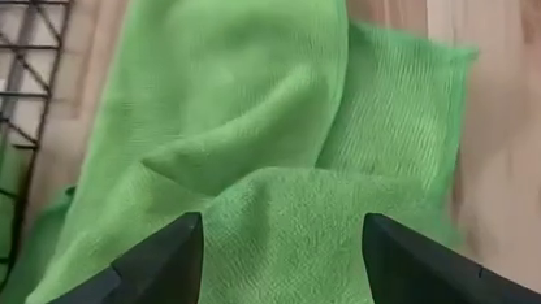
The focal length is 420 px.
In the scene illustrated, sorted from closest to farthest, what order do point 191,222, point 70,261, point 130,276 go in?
point 130,276
point 191,222
point 70,261

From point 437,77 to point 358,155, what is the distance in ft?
0.17

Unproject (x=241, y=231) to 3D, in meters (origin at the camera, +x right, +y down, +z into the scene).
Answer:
(-0.012, 0.033, 0.171)

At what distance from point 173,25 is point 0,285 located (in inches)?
5.89

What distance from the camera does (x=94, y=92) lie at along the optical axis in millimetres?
217

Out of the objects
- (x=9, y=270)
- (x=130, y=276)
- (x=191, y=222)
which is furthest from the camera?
(x=9, y=270)

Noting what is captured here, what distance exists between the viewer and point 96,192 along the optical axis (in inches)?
6.88

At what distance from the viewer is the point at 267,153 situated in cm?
18.6

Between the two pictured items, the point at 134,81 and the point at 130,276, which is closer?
the point at 130,276

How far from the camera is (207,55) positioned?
0.682ft

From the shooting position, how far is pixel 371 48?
0.20 metres

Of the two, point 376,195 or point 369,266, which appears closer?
point 369,266

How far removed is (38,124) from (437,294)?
8.23 inches

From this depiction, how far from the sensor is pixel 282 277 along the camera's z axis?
17.0 cm

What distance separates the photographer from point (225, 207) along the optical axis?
6.78 inches

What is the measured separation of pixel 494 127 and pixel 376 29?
0.231 feet

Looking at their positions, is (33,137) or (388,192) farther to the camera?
(33,137)

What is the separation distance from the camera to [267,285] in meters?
0.17

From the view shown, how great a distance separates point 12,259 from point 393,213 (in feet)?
0.58

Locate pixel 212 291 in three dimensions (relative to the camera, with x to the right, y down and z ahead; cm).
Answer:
(-2.3, 5.5, 16.4)

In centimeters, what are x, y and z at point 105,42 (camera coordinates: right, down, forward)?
(-8.9, -5.9, 22.4)

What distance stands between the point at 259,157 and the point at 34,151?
119 mm

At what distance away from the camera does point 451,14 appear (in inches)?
8.33
